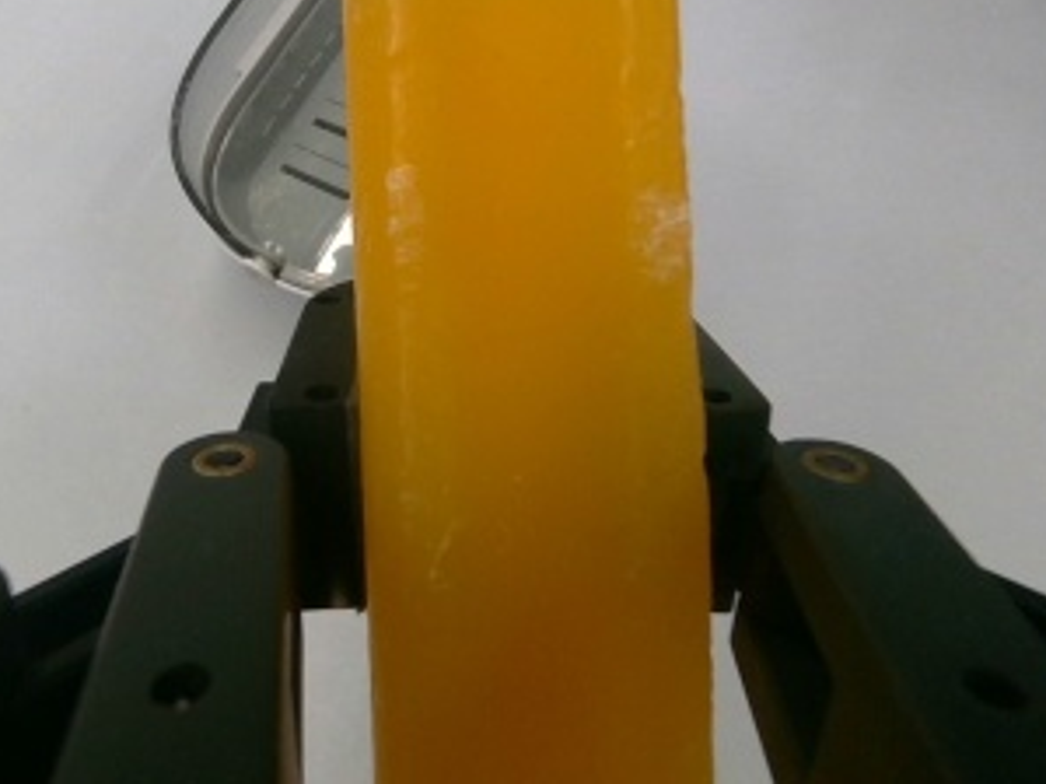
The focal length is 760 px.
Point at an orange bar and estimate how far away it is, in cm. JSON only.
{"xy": [533, 425], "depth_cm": 7.4}
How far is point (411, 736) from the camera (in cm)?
7.4
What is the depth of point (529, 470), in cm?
7.4
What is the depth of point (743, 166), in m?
0.23
